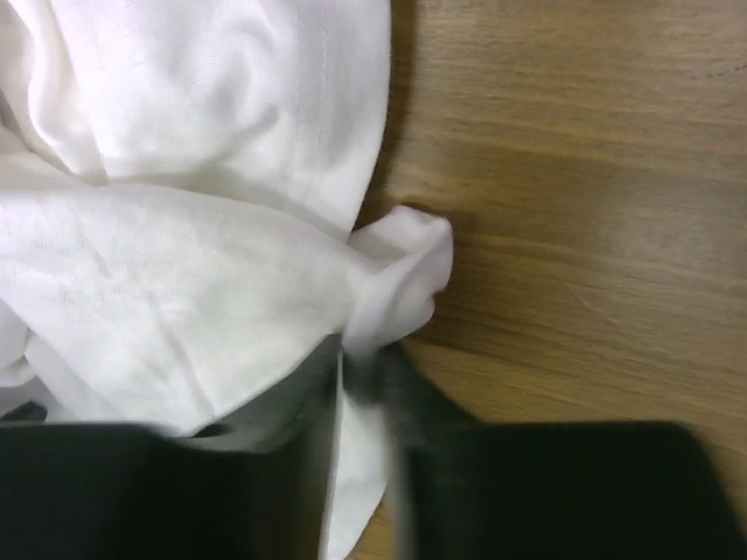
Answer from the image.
Input: Please report the left/right offset of the white cloth at (x=190, y=142) from the gripper. Report lengths in metres. Reply in plain English.
Output: Approximately 0.046 meters left.
Input: Depth estimate for the white cloth at (x=190, y=142), please. Report lengths in metres. Reply in plain English.
Output: Somewhere near 0.128 meters.
